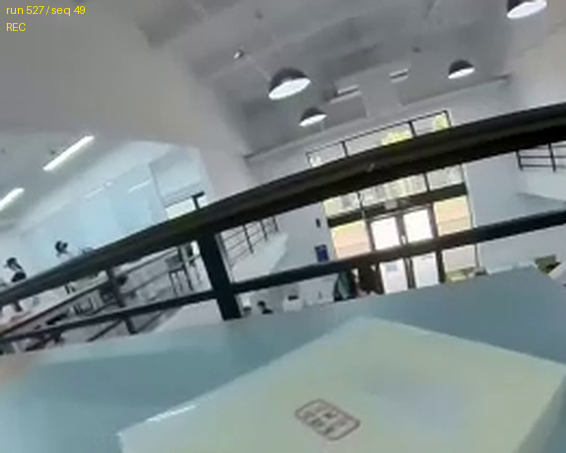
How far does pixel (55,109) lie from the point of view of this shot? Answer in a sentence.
I'd say 2.33 m.
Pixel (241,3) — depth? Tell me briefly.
Close to 3.81 m.
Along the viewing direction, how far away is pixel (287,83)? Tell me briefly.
Roughly 3.83 m from the viewpoint.
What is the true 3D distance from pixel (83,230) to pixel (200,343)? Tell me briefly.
Estimated: 5.58 m.
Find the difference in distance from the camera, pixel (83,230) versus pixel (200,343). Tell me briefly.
Approximately 4.50 m.
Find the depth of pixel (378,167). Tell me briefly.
About 0.71 m.
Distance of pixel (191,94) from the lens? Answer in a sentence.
It's about 4.79 m away.
